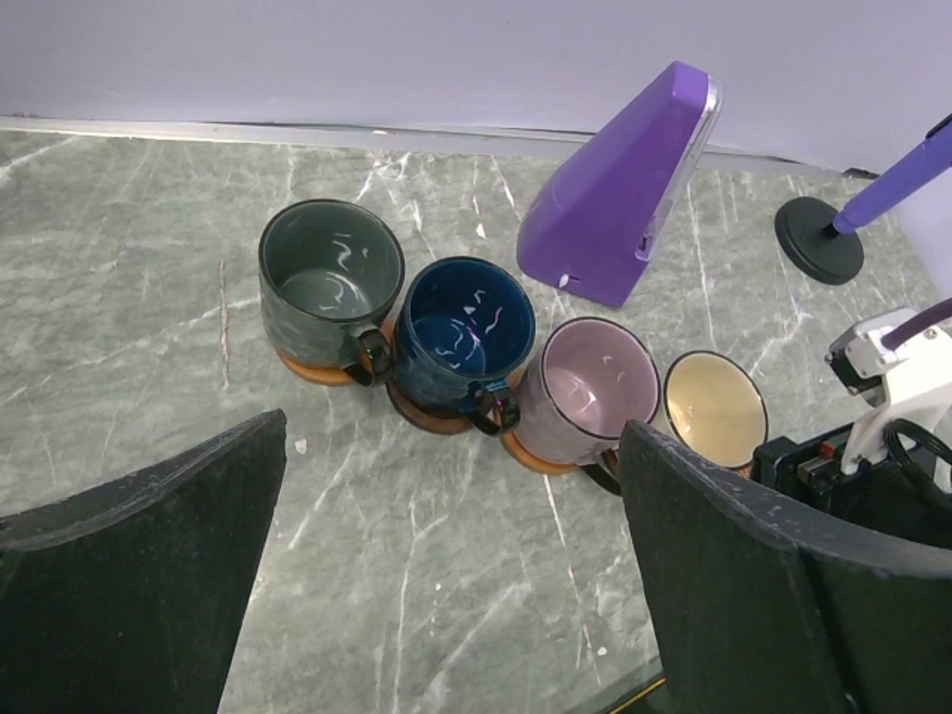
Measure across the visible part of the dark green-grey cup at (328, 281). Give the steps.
Real span ≈ 11.4 cm
Edges: (318, 368), (338, 201)
Span in pixels = √((338 - 318)² + (368 - 201)²) = 168 px
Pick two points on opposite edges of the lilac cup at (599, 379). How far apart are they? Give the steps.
Real span ≈ 11.3 cm
Edges: (541, 459), (633, 334)
Span in pixels = √((633 - 541)² + (459 - 334)²) = 155 px
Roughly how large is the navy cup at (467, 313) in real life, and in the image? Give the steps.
Real span ≈ 11.7 cm
Edges: (449, 416), (478, 258)
Span in pixels = √((478 - 449)² + (416 - 258)²) = 161 px
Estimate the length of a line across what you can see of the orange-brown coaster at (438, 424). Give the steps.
Real span ≈ 6.0 cm
Edges: (389, 395), (460, 432)
Span in pixels = √((460 - 389)² + (432 - 395)²) = 80 px
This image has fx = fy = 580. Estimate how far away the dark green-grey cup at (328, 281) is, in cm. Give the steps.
Depth = focal length × real span / span in pixels = 580 × 11.4 / 168 = 39.4 cm
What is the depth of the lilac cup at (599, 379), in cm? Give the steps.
Depth = focal length × real span / span in pixels = 580 × 11.3 / 155 = 42.3 cm
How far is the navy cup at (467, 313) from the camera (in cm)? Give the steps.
Depth = focal length × real span / span in pixels = 580 × 11.7 / 161 = 42.1 cm
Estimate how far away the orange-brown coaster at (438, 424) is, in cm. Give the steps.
Depth = focal length × real span / span in pixels = 580 × 6.0 / 80 = 43.5 cm
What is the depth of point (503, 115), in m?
0.59
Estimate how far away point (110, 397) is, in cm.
38.1
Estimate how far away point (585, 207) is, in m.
0.45
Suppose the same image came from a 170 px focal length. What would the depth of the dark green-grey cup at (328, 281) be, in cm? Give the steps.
Depth = focal length × real span / span in pixels = 170 × 11.4 / 168 = 11.5 cm
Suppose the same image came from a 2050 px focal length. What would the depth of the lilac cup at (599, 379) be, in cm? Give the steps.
Depth = focal length × real span / span in pixels = 2050 × 11.3 / 155 = 149.5 cm
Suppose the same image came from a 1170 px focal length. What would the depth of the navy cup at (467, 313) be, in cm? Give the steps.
Depth = focal length × real span / span in pixels = 1170 × 11.7 / 161 = 85.0 cm
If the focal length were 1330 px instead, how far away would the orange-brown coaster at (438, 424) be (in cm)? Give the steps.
Depth = focal length × real span / span in pixels = 1330 × 6.0 / 80 = 99.8 cm
